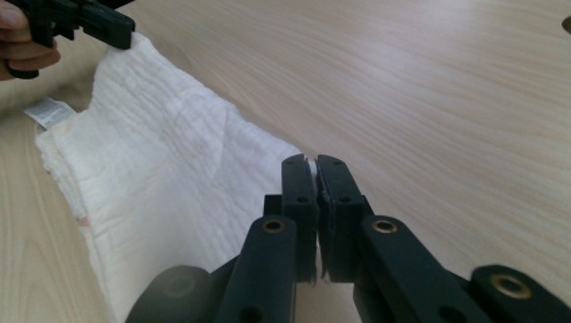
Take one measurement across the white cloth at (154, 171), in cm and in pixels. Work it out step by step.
Real span ≈ 14.2 cm
Edge pixels: (90, 260), (213, 93)
Span in the image = sqrt((213 - 90)^2 + (260 - 93)^2) = 207 px
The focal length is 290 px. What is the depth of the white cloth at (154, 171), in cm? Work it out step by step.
Depth = focal length * real span / span in the image = 290 * 14.2 / 207 = 19.9 cm
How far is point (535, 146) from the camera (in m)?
0.178
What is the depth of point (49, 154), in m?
0.258
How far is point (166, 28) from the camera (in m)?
0.391
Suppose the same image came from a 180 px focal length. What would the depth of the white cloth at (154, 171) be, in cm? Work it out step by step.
Depth = focal length * real span / span in the image = 180 * 14.2 / 207 = 12.3 cm
